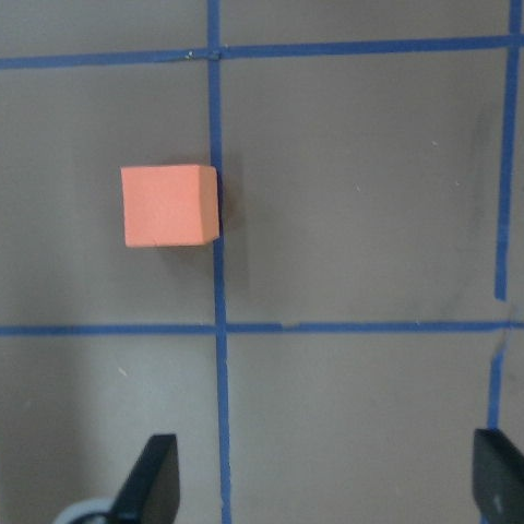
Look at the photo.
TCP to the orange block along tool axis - 22cm.
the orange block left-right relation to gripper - Left.
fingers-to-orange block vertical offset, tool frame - Up: 8cm.
